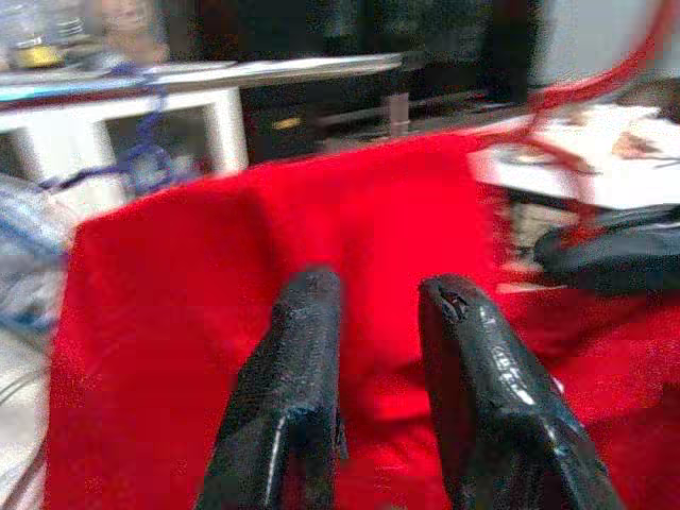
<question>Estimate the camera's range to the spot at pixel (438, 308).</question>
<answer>around 0.077 m</answer>
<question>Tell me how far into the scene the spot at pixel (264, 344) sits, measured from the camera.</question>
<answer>around 0.068 m</answer>
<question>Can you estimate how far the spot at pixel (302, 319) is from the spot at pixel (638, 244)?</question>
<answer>around 0.163 m</answer>
